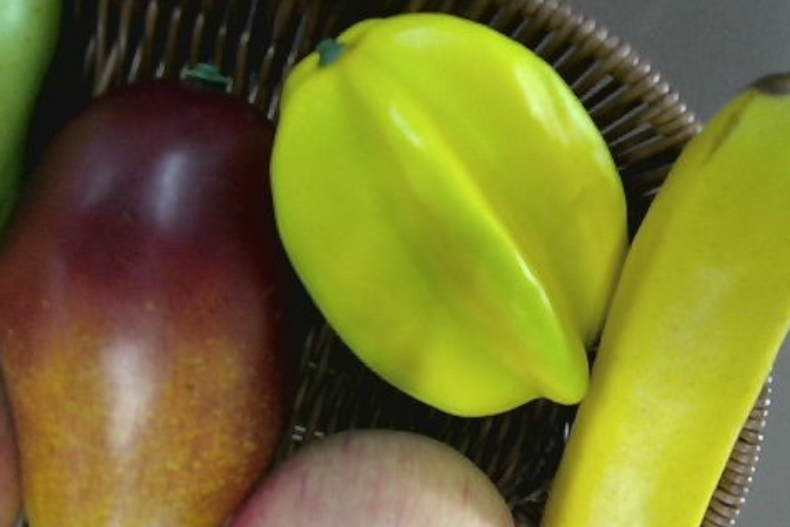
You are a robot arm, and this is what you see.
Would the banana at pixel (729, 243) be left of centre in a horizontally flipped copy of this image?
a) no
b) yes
b) yes
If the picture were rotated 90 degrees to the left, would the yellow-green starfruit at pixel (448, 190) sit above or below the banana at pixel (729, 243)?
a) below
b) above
a) below
